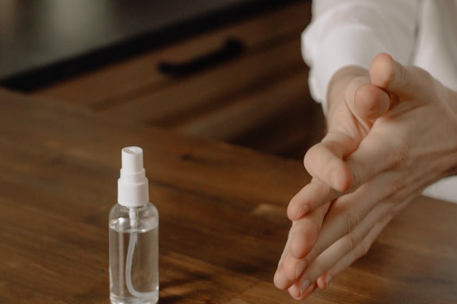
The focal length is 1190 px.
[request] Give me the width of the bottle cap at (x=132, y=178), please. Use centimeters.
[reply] approx. 1.9 cm
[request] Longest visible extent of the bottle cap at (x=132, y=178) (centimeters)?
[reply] approx. 4.0 cm
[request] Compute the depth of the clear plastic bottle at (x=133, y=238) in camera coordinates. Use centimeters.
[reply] approx. 84.5 cm
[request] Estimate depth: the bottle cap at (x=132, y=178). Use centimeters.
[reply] approx. 80.8 cm
